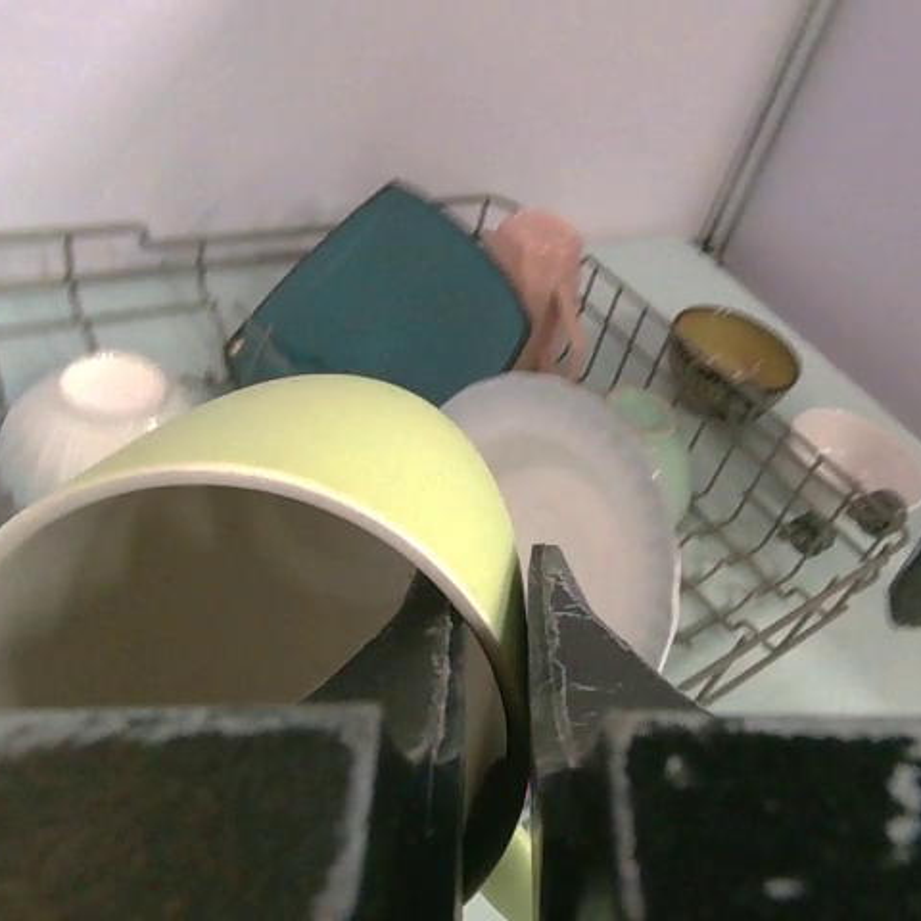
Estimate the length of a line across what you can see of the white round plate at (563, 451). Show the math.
Physical size: about 15.2 cm
Edge pixels: (515, 373), (661, 666)
Apparent size = sqrt((661 - 515)^2 + (666 - 373)^2) = 327 px
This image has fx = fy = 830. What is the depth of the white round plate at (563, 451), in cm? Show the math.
Distance = focal length * physical size / apparent size = 830 * 15.2 / 327 = 38.6 cm
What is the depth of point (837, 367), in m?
0.908
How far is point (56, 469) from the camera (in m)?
0.412
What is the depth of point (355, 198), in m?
0.699
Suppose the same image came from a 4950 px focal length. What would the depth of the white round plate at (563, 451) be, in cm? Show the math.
Distance = focal length * physical size / apparent size = 4950 * 15.2 / 327 = 230.1 cm
